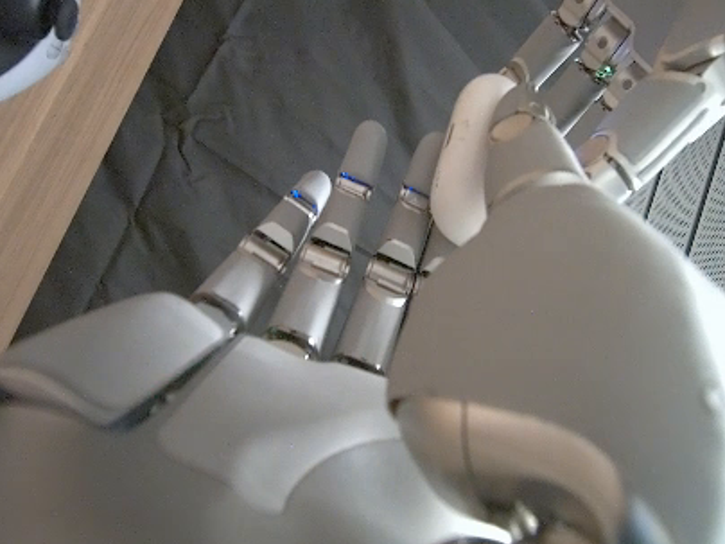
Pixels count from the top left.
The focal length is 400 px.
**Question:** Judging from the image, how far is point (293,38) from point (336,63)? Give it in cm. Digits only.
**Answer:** 6.7

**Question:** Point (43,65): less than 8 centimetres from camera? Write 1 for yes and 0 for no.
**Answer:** 0

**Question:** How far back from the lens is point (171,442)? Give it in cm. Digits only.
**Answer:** 5.8

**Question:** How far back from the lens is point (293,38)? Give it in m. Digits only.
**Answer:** 0.568

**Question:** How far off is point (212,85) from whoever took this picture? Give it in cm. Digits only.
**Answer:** 52.6

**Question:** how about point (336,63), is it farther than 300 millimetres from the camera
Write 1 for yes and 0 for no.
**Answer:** 1

